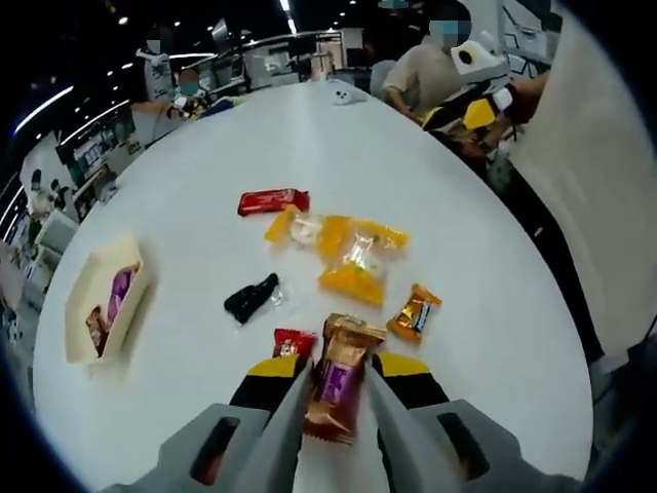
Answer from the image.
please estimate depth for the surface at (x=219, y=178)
316 mm
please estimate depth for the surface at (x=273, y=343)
145 mm
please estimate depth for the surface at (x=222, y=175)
323 mm
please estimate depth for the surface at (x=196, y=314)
161 mm
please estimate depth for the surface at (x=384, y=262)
168 mm
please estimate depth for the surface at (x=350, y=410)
106 mm
